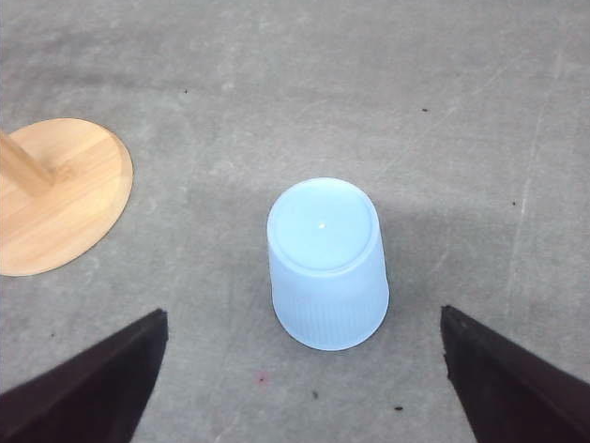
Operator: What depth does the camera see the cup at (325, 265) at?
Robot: 20.3 cm.
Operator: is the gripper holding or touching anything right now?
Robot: no, nothing
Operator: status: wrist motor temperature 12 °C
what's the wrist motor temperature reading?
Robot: 12 °C
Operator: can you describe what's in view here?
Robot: a light blue cup sits upside down on a worn grey surface with a few dark specks and a small reddish spot. at the left edge there's part of a round, light wooden piece with a rod sticking up from it. two dark gripper fingers reach in from the bottom corners.
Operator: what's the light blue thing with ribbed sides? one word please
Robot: cup
